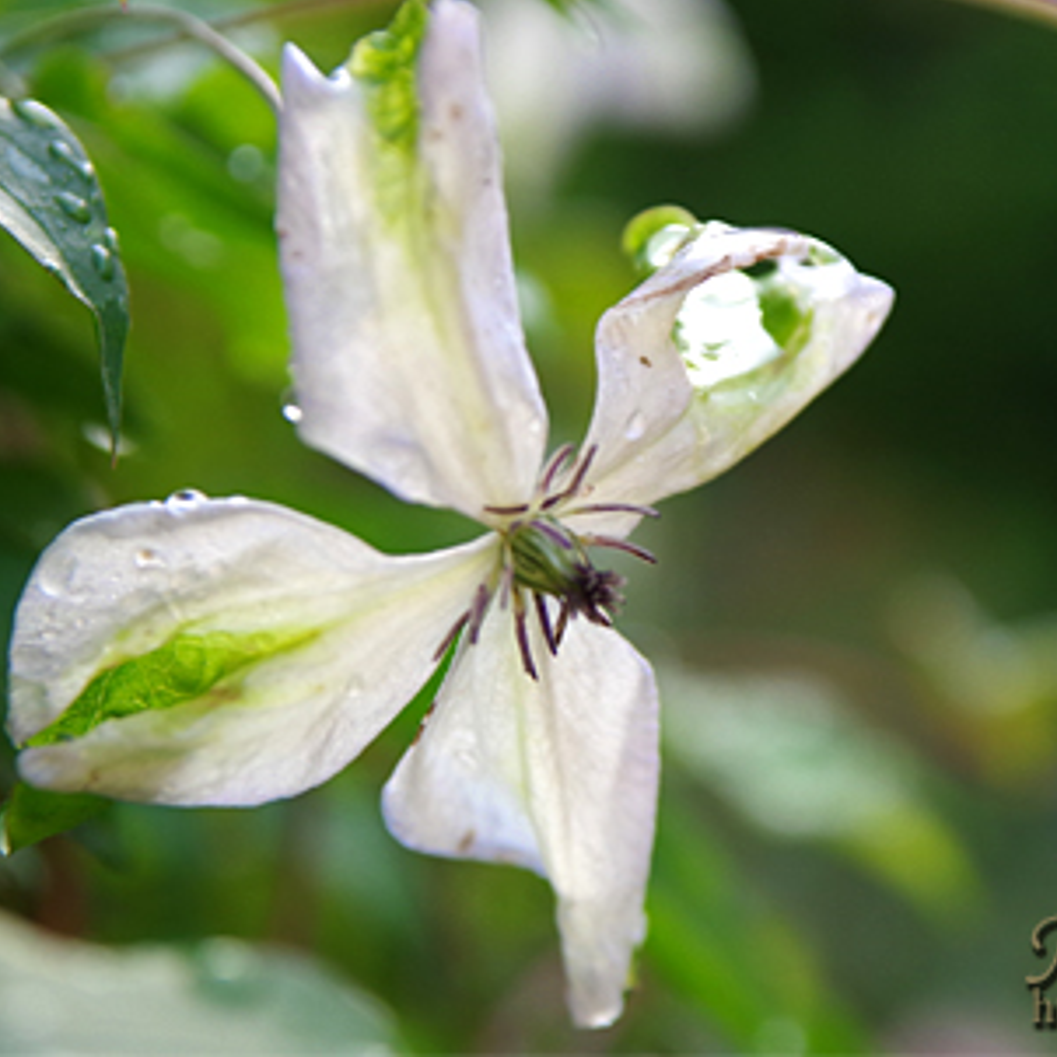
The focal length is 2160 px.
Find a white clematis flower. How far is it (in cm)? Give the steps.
Pixel: (463, 432)
Opposite edges: (281, 796), (470, 12)
Size in the image = √((470 − 281)² + (796 − 12)²) = 806 px
Actual size ≈ 5.5 cm
Depth = focal length × actual size / size in the image = 2160 × 5.5 / 806 = 14.7 cm
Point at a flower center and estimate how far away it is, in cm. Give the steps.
Pixel: (554, 558)
Opposite edges: (530, 677), (593, 446)
Size in the image = √((593 − 530)² + (677 − 446)²) = 239 px
Actual size ≈ 1.7 cm
Depth = focal length × actual size / size in the image = 2160 × 1.7 / 239 = 15.4 cm
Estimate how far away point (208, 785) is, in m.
0.144
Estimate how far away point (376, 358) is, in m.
0.142
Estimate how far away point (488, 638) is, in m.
0.156
